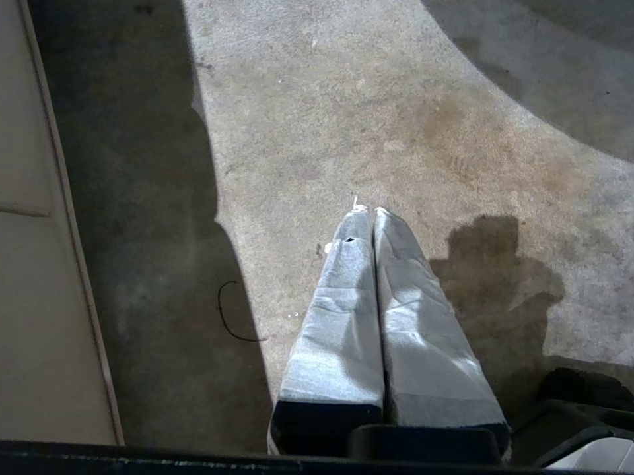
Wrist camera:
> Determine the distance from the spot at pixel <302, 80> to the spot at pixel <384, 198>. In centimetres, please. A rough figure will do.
20 cm
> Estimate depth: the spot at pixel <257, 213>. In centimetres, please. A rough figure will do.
59 cm
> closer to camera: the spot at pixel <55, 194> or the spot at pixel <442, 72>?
the spot at pixel <55, 194>
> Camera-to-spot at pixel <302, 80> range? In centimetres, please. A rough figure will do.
59 cm
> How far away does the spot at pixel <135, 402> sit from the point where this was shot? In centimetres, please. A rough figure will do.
58 cm
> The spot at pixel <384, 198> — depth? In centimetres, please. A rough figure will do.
58 cm
